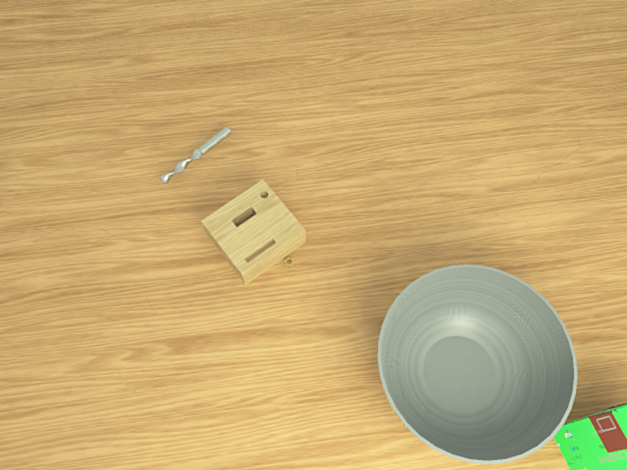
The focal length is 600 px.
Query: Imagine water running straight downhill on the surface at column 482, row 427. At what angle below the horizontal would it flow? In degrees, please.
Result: 40
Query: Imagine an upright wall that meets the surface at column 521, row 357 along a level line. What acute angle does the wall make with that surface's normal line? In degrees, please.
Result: 44
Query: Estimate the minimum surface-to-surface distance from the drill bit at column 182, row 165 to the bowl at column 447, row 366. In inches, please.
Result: 11.8
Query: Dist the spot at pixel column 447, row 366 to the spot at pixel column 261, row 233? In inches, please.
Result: 9.6
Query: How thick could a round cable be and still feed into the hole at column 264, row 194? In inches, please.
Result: 0.4
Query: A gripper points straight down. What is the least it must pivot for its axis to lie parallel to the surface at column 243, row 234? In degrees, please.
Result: 90
